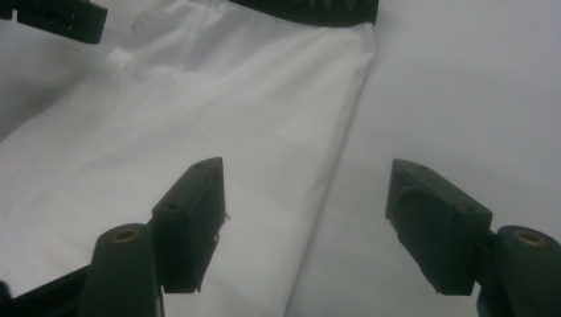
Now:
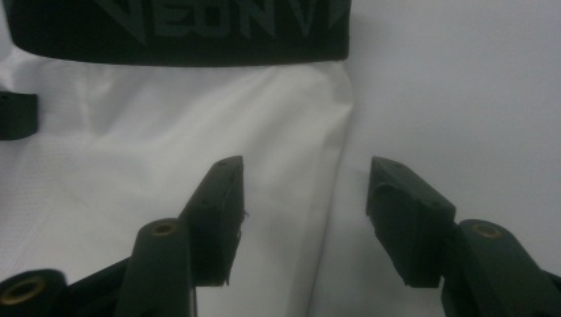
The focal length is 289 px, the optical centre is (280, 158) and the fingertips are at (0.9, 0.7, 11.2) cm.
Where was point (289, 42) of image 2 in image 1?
[338, 10]
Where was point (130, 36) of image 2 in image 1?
out of view
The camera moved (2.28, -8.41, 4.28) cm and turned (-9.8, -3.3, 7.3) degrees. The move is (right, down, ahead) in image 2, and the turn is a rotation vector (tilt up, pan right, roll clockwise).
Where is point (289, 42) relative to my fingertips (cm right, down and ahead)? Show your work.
Same point in image 1: (338, 10)
Lens distortion: small
With the camera's turn undone = (338, 10) rotated by (9.8, 3.3, -7.3) degrees = (338, -70)
Disparity in y = -70 − 42 = -112 px
Pixels from centre = -70 − 158 = -228 px
Depth = (focal length × move down − pixels from centre × move ahead) ÷ disparity = (289 × (-8.41) − (-228) × 4.28) ÷ (-112) = (-2430.49 − (-975.84)) ÷ (-112) = -1454.65 ÷ (-112) = 13.0 cm
Right of the camera = (x − centre x) × depth ÷ focal length = (289 − 280) × 13.0 ÷ 289 = 0.4 cm
Down from the camera = (y − centre y) × depth ÷ focal length = (42 − 158) × 13.0 ÷ 289 = -5.2 cm
Offset = (right, down, depth) − fingertips = (0.4, -5.2, 13.0) − (0.9, 0.7, 11.2) = (-0.5, -5.9, 1.8) cm
Is that point where the fingertips would close? no
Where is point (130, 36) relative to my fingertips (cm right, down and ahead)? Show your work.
Same point in image 1: out of view, so can't triangulate
Estimated depth ≈ 12.3 cm
Right of the camera = (x − centre x) × depth ÷ focal length = (130 − 280) × 12.3 ÷ 289 = -6.4 cm
Down from the camera = (y − centre y) × depth ÷ focal length = (36 − 158) × 12.3 ÷ 289 = -5.2 cm
Offset = (right, down, depth) − fingertips = (-6.4, -5.2, 12.3) − (0.9, 0.7, 11.2) = (-7.3, -5.9, 1.1) cm
Is that point where the fingertips would close? no
